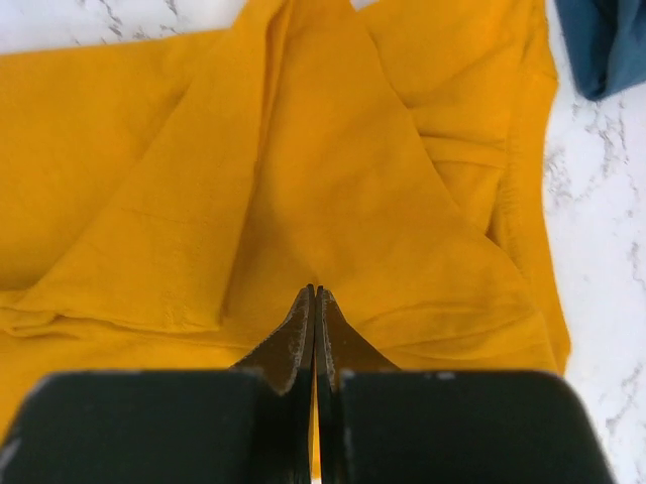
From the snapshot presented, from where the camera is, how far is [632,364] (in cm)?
22.1

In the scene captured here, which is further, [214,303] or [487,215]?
[487,215]

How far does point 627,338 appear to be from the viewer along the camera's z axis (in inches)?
8.60

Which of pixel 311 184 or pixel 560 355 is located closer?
pixel 311 184

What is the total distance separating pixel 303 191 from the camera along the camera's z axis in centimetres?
16.1

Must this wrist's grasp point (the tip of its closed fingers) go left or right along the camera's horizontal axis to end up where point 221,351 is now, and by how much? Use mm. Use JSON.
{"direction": "left", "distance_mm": 37}

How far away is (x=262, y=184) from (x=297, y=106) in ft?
0.11

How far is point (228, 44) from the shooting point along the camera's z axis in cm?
14.3

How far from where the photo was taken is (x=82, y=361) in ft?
0.48

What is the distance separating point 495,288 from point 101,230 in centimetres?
15.6

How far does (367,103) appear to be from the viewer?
0.530ft

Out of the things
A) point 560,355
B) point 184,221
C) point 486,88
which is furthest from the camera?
point 560,355

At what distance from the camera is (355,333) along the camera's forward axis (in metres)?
0.10

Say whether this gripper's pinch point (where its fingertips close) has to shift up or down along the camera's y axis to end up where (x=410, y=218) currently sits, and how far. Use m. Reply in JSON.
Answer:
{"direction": "up", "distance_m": 0.031}

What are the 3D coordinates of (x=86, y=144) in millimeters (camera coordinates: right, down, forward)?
(-91, -38, 152)

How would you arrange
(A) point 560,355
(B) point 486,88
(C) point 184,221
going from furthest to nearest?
1. (A) point 560,355
2. (B) point 486,88
3. (C) point 184,221

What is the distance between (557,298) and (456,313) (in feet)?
0.23

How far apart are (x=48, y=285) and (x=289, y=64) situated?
0.12 metres

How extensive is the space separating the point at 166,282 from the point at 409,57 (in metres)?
0.13

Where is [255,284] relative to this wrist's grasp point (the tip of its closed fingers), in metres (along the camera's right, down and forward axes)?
(-0.024, -0.004, 0.009)

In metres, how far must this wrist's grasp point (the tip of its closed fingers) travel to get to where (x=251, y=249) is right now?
0.03

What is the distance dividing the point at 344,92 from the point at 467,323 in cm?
10.8

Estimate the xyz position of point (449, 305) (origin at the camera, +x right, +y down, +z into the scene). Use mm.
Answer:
(54, 26, 164)

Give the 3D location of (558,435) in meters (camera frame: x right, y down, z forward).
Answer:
(0.019, 0.015, 0.031)

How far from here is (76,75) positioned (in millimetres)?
148

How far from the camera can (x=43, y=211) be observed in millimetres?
150
